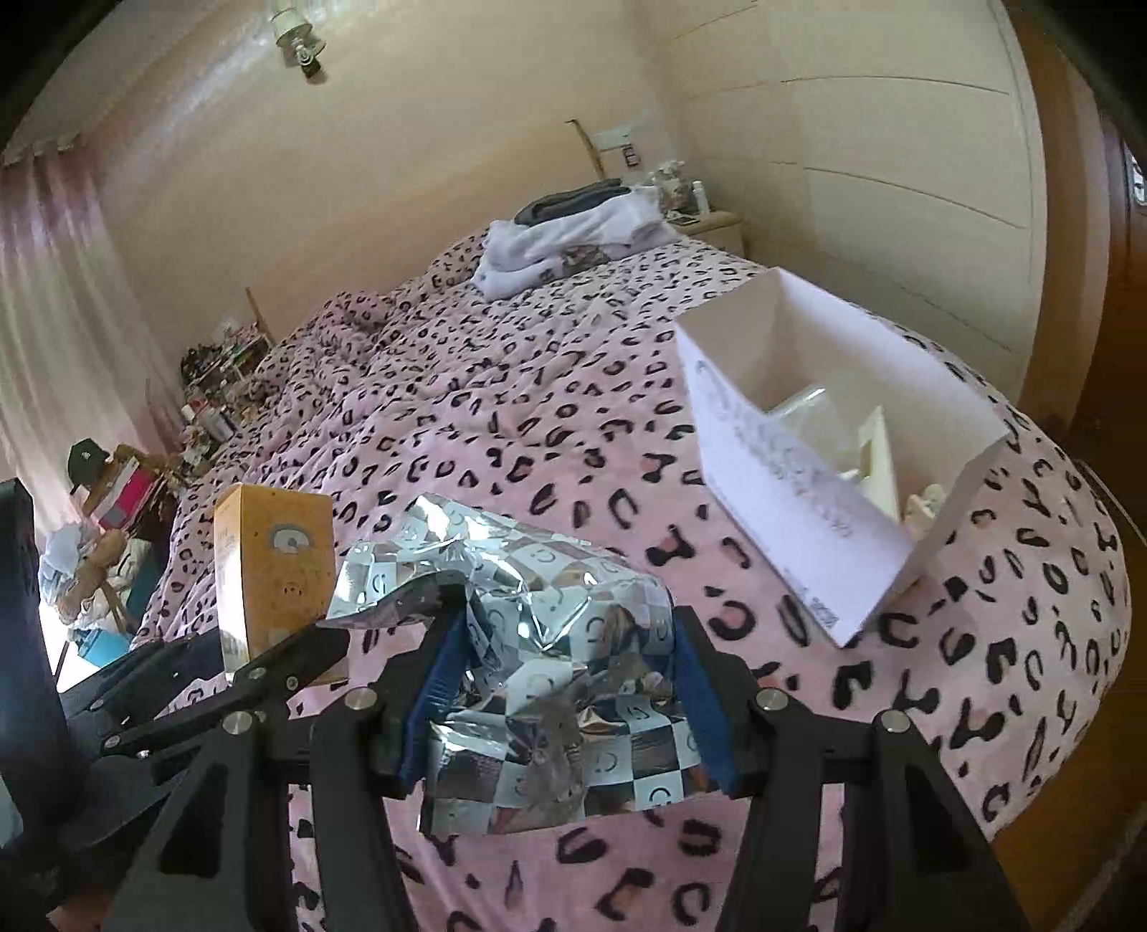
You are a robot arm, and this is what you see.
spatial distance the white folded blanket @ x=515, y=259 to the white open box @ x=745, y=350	0.89 m
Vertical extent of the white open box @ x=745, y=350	0.18 m
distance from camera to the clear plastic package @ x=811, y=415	0.29 m
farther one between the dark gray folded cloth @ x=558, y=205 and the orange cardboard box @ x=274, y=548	the dark gray folded cloth
